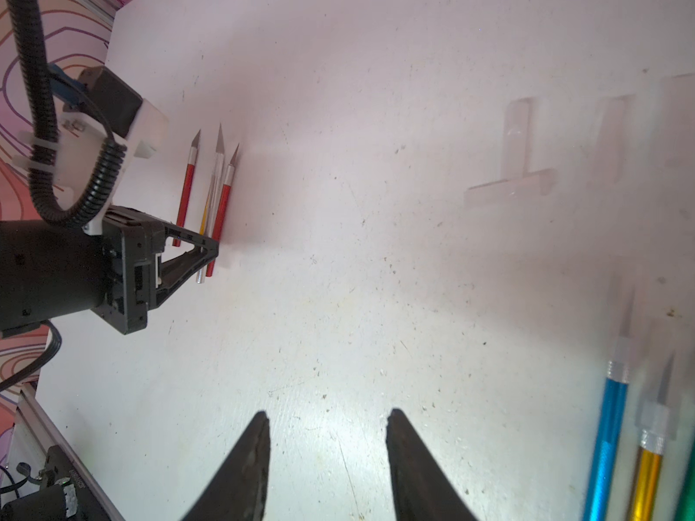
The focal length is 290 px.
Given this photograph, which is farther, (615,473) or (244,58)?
(244,58)

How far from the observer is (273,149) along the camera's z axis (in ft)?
0.954

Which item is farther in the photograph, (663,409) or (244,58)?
(244,58)

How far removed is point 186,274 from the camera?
0.811ft

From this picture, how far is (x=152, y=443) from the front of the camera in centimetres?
31.9

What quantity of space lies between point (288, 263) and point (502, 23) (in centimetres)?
22.9

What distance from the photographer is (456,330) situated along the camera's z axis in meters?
0.193

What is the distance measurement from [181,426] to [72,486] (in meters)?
0.241

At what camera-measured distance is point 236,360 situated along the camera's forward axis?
10.91 inches

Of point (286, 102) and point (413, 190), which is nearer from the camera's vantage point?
point (413, 190)

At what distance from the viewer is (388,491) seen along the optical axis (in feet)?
0.650

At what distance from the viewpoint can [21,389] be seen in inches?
20.28

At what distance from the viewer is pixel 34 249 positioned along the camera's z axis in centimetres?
15.3

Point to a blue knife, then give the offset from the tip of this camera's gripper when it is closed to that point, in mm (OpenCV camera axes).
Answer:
[609, 441], offset (133, 32, 56)

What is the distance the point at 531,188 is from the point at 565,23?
9.8 centimetres

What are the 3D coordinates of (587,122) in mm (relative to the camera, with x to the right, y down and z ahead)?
(138, -74, 176)

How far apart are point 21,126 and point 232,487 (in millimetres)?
756

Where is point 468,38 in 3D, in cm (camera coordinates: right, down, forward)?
(8.6, -14.9, 21.5)
